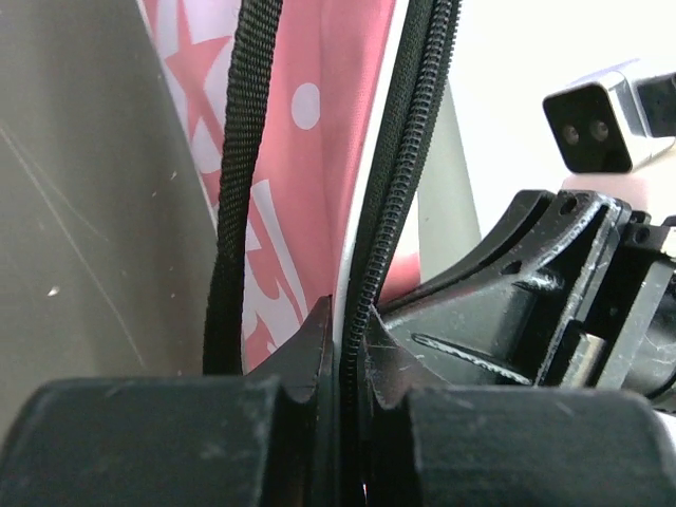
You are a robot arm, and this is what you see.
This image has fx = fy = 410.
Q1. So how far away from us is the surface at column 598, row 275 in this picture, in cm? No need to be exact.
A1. 15 cm

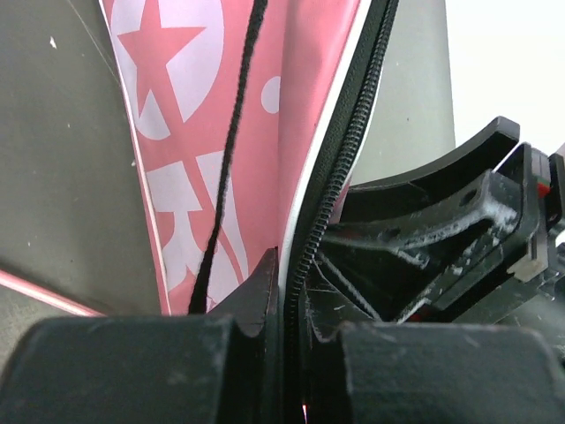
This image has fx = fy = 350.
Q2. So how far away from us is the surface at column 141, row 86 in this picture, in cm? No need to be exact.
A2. 24 cm

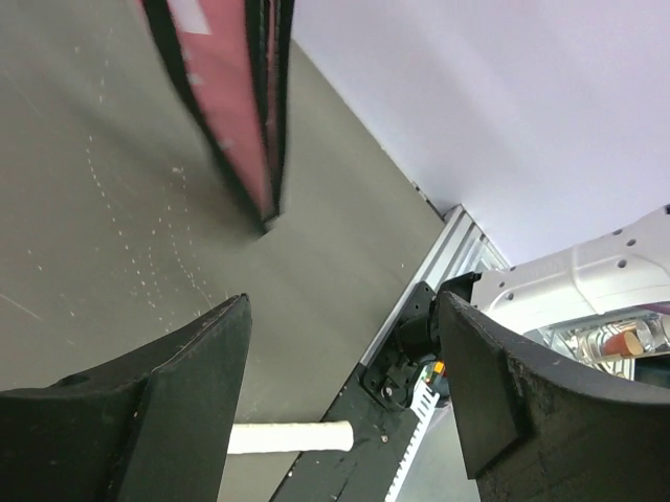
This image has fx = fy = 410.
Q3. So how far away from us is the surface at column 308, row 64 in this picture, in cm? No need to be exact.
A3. 65 cm

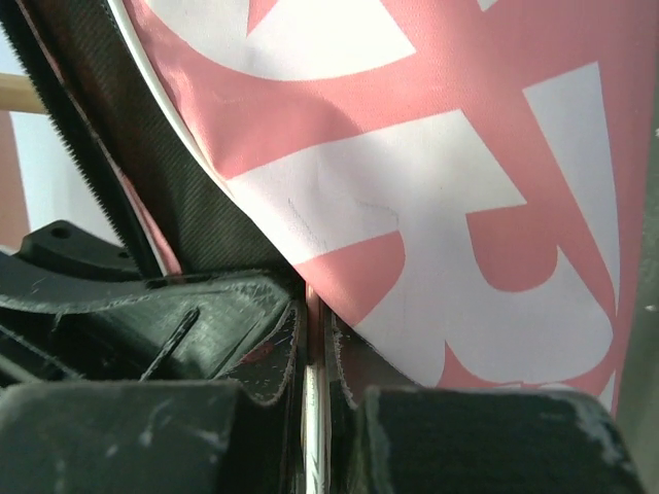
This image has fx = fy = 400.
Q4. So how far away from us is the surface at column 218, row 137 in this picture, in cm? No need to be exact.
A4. 12 cm

